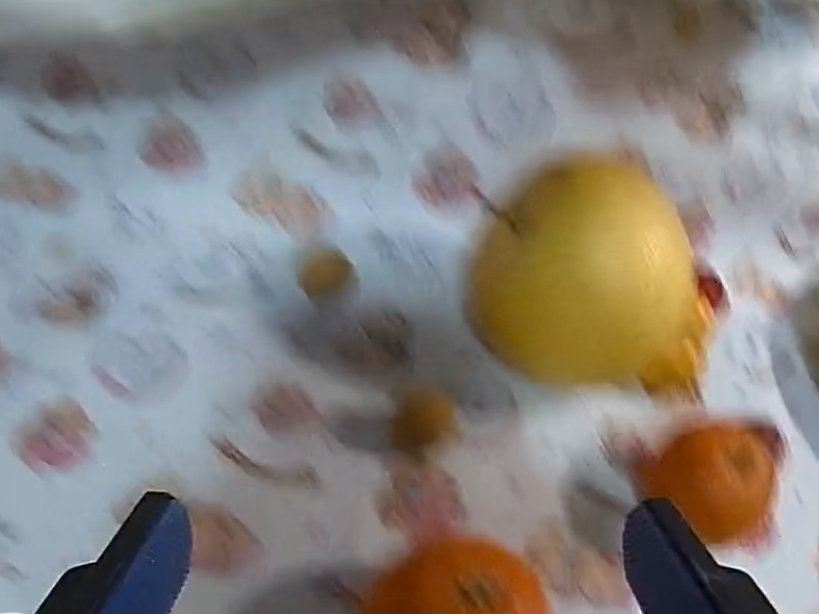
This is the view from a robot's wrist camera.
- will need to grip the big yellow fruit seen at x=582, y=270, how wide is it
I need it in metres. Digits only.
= 0.083
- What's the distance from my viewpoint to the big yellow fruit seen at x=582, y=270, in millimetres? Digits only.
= 199
